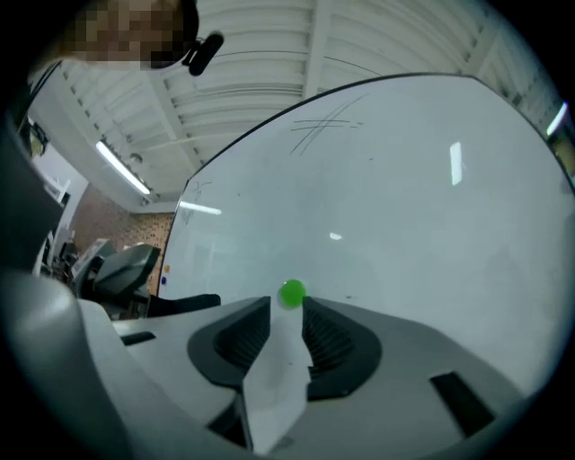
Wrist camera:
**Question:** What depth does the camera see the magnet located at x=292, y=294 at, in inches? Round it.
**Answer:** 6 in.

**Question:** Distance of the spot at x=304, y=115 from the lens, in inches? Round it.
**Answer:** 11 in.

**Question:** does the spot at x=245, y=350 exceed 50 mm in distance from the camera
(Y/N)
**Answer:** Y.

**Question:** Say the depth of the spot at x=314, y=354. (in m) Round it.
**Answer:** 0.07 m.

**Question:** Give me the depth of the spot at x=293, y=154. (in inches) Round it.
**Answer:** 9 in.

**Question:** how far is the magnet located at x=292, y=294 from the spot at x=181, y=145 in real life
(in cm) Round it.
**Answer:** 225 cm.

